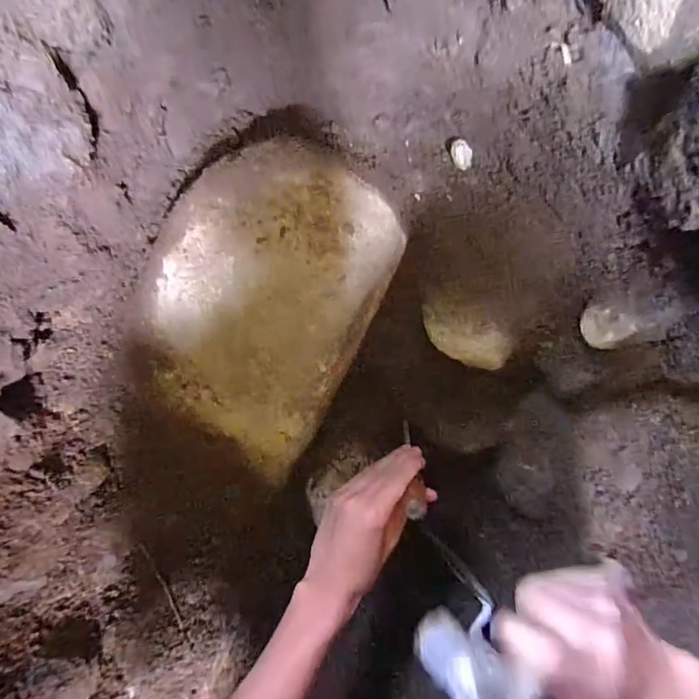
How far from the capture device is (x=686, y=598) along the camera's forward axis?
0.509 meters

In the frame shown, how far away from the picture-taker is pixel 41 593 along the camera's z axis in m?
0.434

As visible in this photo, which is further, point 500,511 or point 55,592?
point 500,511

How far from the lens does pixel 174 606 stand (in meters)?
0.472

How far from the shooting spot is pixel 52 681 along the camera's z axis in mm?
395

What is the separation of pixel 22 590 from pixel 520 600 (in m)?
0.432

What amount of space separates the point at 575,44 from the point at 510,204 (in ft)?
0.495

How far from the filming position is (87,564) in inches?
17.94

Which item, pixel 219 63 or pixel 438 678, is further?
pixel 219 63

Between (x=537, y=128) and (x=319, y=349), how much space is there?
0.303 meters

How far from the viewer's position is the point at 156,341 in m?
0.474

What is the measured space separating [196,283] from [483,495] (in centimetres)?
41.3

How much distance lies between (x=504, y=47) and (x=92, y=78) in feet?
1.156

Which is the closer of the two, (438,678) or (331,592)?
(438,678)

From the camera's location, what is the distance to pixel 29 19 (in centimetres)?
31.9

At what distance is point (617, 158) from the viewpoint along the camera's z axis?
16.62 inches

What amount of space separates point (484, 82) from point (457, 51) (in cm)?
3.9

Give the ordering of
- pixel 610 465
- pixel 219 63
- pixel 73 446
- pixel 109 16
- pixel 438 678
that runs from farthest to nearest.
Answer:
pixel 610 465 > pixel 73 446 > pixel 219 63 > pixel 109 16 > pixel 438 678

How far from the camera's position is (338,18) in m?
0.430

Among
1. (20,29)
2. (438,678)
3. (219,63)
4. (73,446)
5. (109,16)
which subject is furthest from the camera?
(73,446)

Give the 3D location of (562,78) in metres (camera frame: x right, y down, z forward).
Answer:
(0.184, -0.234, 0.400)

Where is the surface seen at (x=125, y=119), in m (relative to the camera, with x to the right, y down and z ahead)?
(-0.200, -0.205, 0.412)

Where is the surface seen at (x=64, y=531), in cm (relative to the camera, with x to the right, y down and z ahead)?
(-27.4, 17.5, 44.6)
